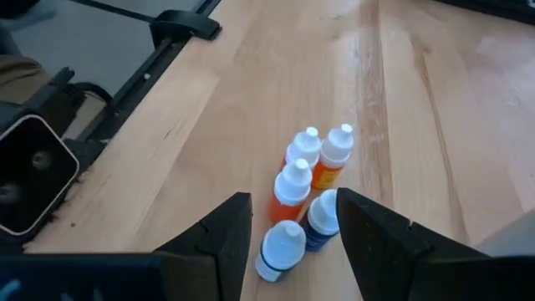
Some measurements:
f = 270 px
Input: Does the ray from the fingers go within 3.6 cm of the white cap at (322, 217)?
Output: Yes.
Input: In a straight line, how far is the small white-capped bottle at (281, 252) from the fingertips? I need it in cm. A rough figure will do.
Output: 2 cm.
